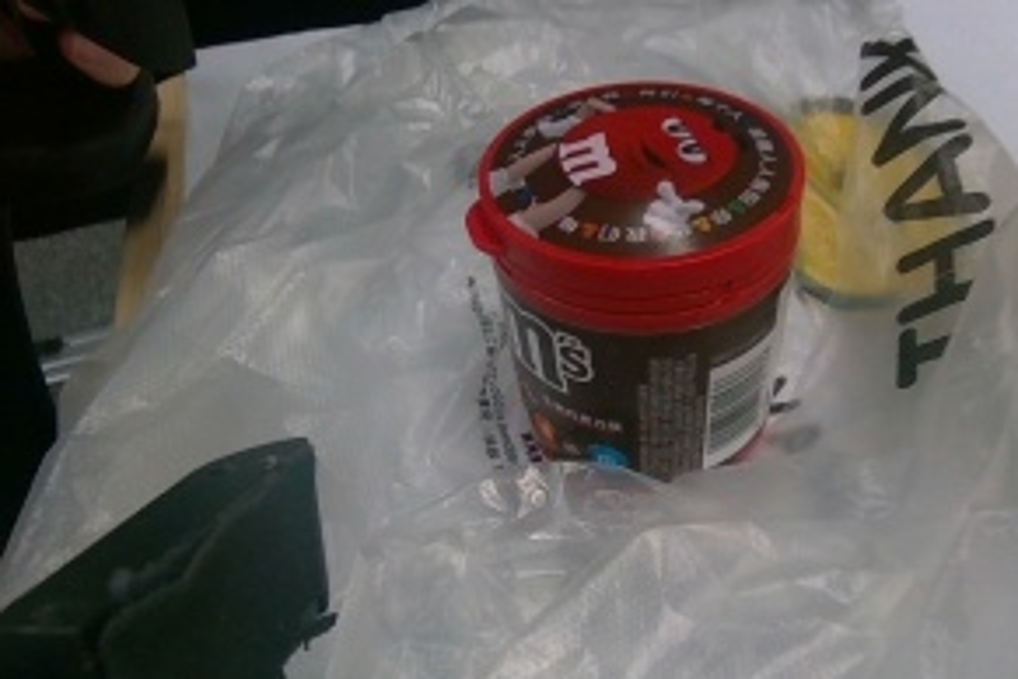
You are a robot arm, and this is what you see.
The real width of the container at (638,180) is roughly 60 millimetres.
